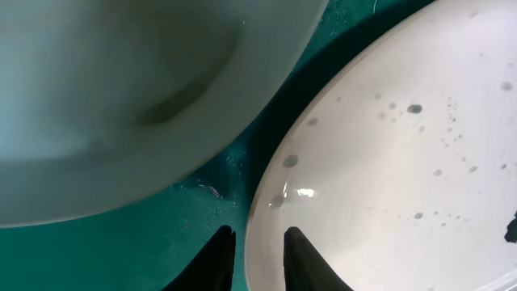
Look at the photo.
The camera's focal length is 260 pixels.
- fingertips—the white plate located at [390, 179] distance?
A) 0.086 m
B) 0.206 m
C) 0.133 m
D) 0.056 m
- D
